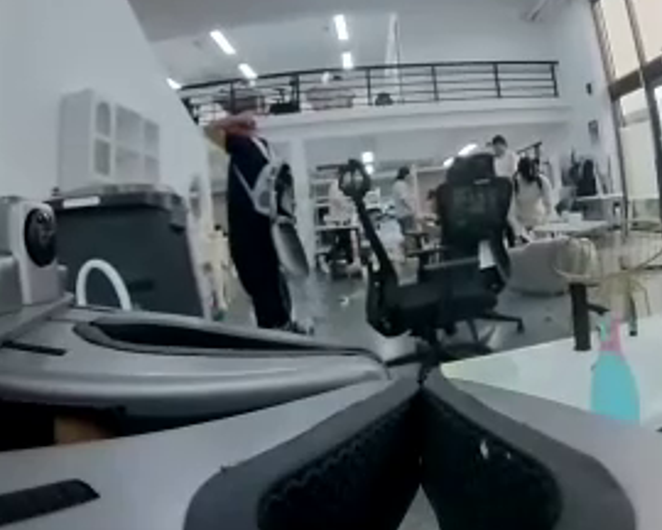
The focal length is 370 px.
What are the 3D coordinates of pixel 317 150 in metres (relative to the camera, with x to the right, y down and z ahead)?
(-0.265, -1.893, 6.079)

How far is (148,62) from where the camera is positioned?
3.338m

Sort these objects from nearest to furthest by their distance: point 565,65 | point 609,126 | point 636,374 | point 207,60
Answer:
point 636,374
point 609,126
point 565,65
point 207,60

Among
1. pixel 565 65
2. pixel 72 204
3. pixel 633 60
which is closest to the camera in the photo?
pixel 72 204

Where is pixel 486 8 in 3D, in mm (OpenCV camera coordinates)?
(2670, -4635, 5286)

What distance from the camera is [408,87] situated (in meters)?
5.839

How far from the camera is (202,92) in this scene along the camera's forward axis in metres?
6.536

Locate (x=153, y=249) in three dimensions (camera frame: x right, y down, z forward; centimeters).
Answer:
(-66.7, -4.6, 138.5)

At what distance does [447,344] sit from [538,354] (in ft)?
3.523

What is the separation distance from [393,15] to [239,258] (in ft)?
18.317

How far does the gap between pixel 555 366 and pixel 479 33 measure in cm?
675.4

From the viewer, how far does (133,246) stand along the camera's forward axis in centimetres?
135.1

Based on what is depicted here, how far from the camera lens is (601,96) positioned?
4452 millimetres

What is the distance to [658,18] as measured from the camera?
3.021 meters

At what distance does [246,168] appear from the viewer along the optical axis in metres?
2.364

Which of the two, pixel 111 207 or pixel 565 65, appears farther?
pixel 565 65

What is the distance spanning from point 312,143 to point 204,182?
2140mm

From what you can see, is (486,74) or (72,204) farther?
(486,74)

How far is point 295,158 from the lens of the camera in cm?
604.1

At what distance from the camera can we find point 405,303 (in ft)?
5.371

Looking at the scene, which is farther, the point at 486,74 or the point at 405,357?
the point at 486,74

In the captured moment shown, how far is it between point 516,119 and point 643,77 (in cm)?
224.3

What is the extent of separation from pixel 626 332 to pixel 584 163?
571.4 cm
